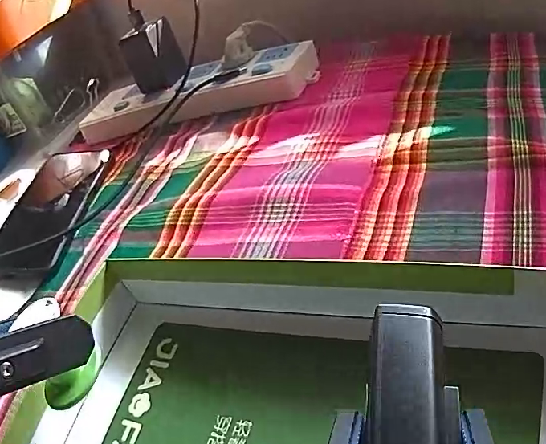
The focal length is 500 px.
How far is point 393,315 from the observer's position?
12.0cm

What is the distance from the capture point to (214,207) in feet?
1.026

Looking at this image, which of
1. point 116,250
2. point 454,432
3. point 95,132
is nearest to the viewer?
point 454,432

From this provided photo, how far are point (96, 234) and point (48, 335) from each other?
21.0 cm

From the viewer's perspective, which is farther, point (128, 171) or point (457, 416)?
point (128, 171)

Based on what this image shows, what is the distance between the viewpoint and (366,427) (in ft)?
0.341

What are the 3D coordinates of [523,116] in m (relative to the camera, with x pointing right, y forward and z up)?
(0.160, 0.293, 0.075)

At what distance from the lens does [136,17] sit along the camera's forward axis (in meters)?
0.456

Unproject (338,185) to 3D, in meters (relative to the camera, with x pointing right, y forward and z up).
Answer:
(0.038, 0.290, 0.022)

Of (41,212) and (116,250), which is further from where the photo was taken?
(41,212)

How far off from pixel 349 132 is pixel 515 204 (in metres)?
0.138

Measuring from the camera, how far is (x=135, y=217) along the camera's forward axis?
344 mm

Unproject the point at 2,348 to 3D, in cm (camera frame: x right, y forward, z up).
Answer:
(-9.4, 14.5, -3.7)

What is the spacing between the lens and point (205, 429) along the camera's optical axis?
19.6 cm

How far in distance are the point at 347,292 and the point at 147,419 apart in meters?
0.110

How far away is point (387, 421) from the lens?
101 millimetres

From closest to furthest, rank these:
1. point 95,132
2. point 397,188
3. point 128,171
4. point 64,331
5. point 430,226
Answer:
point 64,331
point 430,226
point 397,188
point 128,171
point 95,132

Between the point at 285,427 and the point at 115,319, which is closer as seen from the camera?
the point at 285,427

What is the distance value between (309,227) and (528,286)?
0.445ft

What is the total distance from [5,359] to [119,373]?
0.107 meters

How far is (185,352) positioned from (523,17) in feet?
1.367

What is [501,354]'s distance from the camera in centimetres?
17.0

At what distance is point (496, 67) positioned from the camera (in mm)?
357
